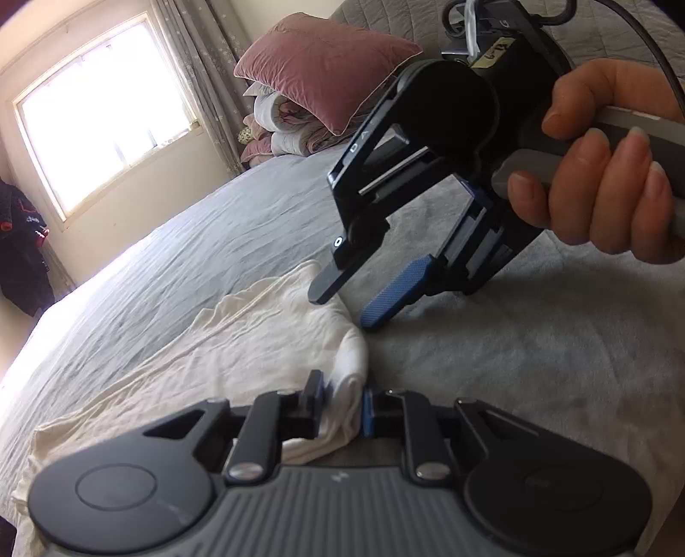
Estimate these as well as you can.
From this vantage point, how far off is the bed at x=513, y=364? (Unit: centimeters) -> 13
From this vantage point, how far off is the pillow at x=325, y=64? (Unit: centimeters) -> 79
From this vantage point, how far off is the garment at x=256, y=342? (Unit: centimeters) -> 21
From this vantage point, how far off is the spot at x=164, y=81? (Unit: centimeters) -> 191
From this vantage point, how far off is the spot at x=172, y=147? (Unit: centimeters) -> 208
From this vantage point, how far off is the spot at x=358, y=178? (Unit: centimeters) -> 14
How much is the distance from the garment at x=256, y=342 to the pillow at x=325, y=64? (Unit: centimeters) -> 96
